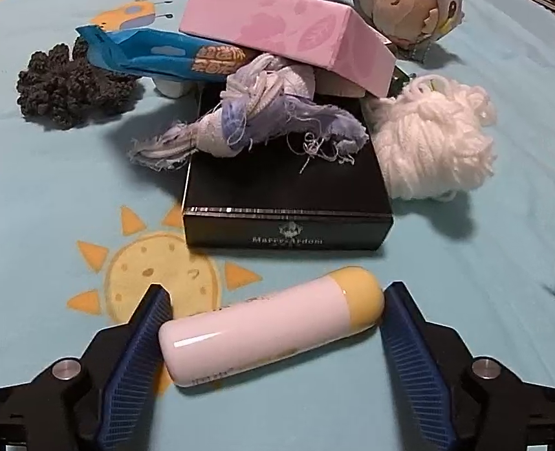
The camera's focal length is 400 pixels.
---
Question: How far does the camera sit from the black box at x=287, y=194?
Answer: Roughly 132 millimeters from the viewpoint.

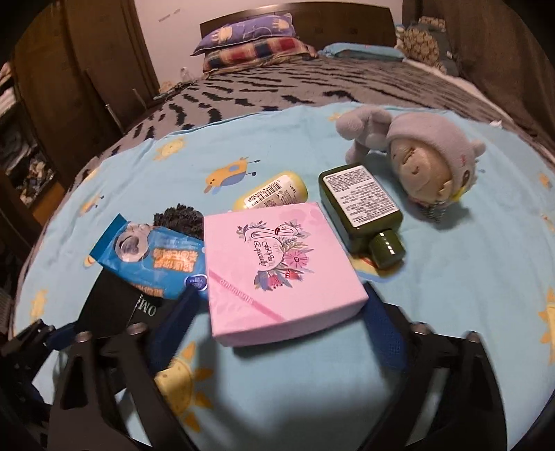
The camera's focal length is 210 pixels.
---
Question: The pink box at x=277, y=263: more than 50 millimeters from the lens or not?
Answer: Yes.

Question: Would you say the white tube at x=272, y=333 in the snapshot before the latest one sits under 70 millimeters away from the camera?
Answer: No.

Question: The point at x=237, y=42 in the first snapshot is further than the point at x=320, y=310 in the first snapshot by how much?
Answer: 28 millimeters behind.

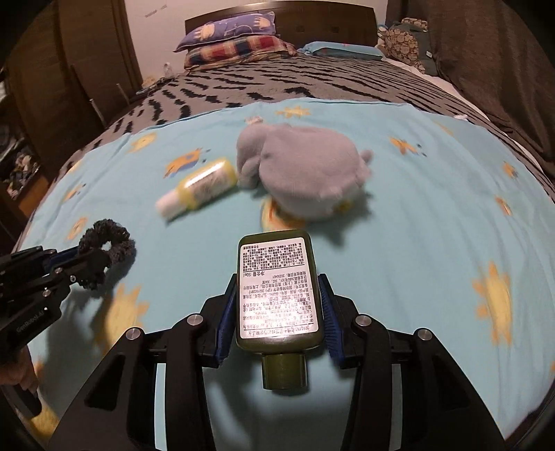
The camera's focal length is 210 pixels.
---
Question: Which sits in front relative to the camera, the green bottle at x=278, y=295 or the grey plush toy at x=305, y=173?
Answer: The green bottle is nearer.

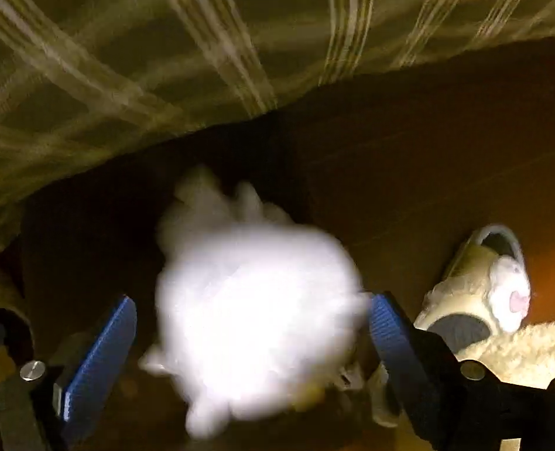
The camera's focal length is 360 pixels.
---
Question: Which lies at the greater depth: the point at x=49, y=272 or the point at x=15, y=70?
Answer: That's the point at x=49, y=272.

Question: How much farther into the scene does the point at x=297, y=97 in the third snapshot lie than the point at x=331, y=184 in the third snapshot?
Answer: Around 234 millimeters, I think.

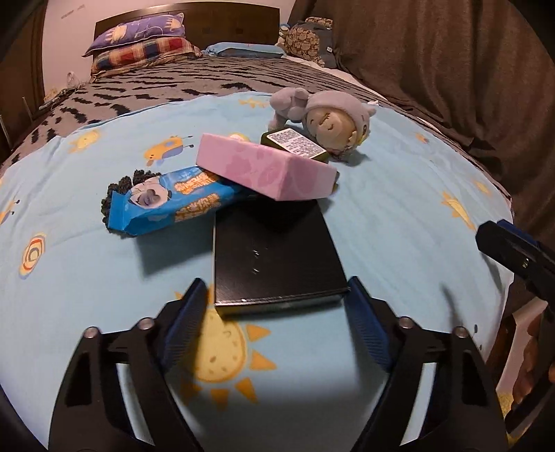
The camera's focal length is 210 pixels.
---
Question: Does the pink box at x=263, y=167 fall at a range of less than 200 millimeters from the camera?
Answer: Yes.

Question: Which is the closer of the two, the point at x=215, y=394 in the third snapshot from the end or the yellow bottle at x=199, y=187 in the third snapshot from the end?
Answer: Pretty sure it's the point at x=215, y=394 in the third snapshot from the end.

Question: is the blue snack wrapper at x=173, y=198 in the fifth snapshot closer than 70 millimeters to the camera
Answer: No.

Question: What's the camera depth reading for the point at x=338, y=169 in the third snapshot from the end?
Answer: It's about 131 millimeters away.

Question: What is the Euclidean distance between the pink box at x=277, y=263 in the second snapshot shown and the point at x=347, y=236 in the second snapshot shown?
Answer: Around 50 millimeters, point to point.

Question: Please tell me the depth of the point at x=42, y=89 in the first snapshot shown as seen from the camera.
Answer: Roughly 160 millimeters.

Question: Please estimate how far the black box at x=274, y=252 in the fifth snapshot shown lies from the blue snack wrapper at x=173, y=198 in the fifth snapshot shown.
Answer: 66 millimeters

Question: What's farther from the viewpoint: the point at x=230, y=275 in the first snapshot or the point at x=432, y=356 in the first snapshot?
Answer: The point at x=230, y=275 in the first snapshot is farther.

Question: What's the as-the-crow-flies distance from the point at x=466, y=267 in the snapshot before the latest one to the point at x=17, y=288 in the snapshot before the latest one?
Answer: Roughly 624 millimeters in a straight line.

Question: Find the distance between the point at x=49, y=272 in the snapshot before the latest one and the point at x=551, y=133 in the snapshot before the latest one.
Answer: I get 587 millimeters.

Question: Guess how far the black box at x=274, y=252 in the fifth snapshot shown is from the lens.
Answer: 118 millimeters, roughly.

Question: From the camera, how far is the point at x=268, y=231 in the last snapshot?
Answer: The depth is 127 millimeters.

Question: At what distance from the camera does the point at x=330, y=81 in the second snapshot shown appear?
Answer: It's roughly 470 millimeters from the lens.

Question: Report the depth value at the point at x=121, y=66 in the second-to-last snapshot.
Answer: Looks like 89 millimeters.

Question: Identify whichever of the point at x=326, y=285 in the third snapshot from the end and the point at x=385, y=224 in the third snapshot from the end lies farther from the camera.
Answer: I think the point at x=385, y=224 in the third snapshot from the end.

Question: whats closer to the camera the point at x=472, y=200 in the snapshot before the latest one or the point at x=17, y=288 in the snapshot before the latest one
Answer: The point at x=472, y=200 in the snapshot before the latest one is the nearer one.

